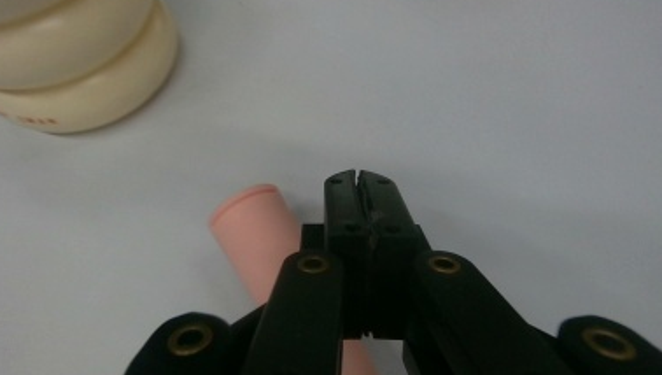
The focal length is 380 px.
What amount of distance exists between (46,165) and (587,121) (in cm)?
27.4

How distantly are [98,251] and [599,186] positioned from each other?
0.230m

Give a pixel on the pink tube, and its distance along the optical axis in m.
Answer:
(254, 237), 0.133 m

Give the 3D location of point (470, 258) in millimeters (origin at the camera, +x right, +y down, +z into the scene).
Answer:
(59, 30, 164)

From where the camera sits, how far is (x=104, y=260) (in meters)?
0.164

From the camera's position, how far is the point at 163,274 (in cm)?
16.1

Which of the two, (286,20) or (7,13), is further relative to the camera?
(286,20)

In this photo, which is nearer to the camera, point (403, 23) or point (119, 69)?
point (119, 69)

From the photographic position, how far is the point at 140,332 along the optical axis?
151 millimetres

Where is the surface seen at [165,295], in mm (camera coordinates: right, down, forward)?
(-69, 45, 157)

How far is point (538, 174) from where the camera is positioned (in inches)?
7.18

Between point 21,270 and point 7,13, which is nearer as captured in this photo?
point 7,13

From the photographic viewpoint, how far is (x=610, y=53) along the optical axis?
217 millimetres

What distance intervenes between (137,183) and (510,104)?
0.634 feet

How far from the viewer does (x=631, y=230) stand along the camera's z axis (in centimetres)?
17.0

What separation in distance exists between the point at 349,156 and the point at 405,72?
0.208 feet

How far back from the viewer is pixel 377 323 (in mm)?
81

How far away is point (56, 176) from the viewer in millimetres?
183
